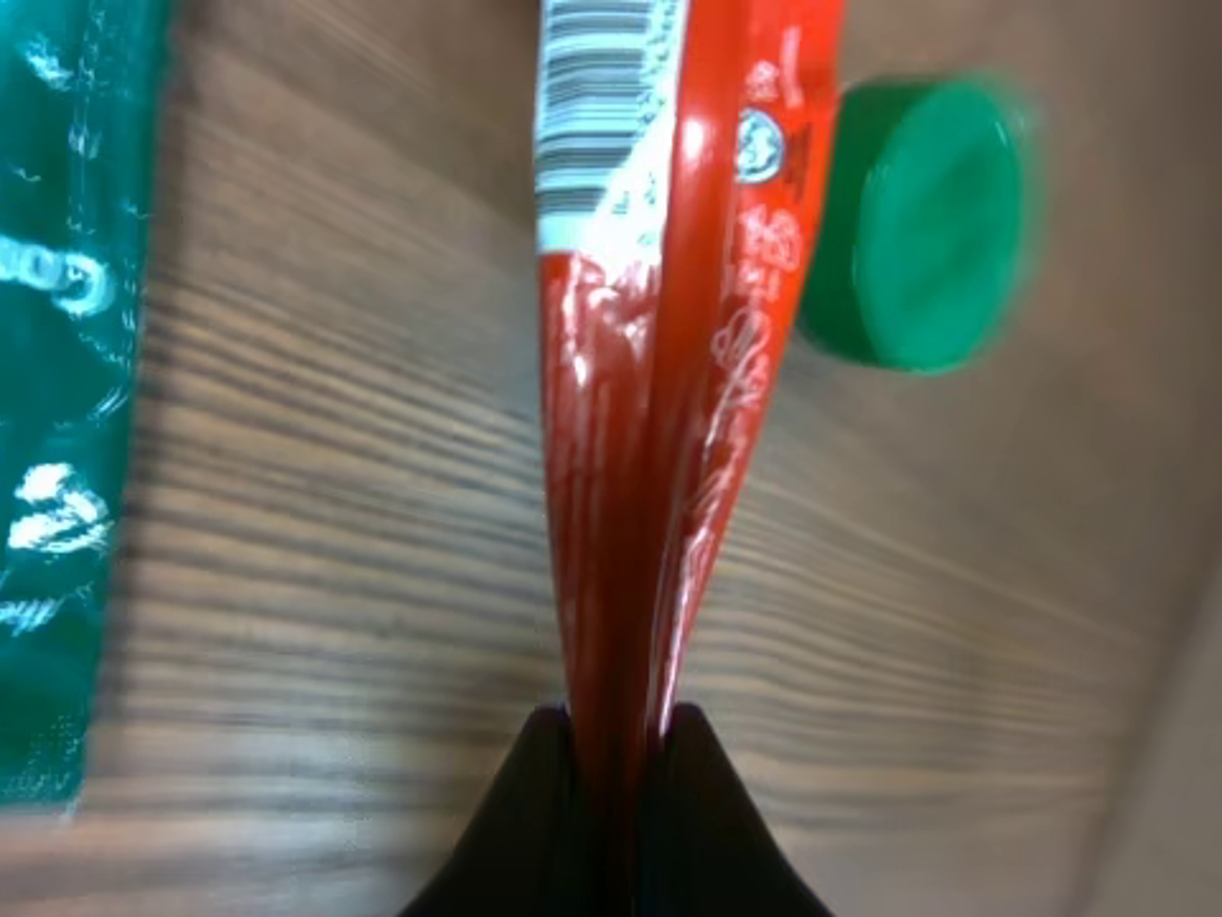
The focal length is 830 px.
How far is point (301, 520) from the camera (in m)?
0.20
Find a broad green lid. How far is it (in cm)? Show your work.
Position in the image: (930, 194)
Opposite edges: (897, 367), (954, 82)
Size in pixels = √((954 − 897)² + (367 − 82)²) = 291 px
Real size ≈ 6.3 cm
Distance = focal length × real size / size in pixels = 830 × 6.3 / 291 = 18.0 cm
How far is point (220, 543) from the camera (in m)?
0.19
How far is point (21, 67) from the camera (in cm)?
13.7
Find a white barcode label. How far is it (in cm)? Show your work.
Position in the image: (607, 199)
Opposite edges: (534, 124), (674, 134)
Size in pixels = √((674 − 534)² + (134 − 124)²) = 140 px
Real size ≈ 1.4 cm
Distance = focal length × real size / size in pixels = 830 × 1.4 / 140 = 8.3 cm
